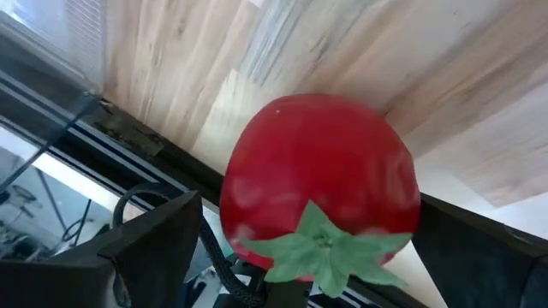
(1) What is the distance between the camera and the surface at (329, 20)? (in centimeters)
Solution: 9.4
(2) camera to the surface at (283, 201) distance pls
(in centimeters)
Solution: 8.0
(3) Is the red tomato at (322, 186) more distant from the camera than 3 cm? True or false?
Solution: True
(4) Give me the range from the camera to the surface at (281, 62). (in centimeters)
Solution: 11.1
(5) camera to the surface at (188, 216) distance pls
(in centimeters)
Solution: 9.4
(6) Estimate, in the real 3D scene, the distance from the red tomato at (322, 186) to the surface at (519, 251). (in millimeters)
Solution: 46
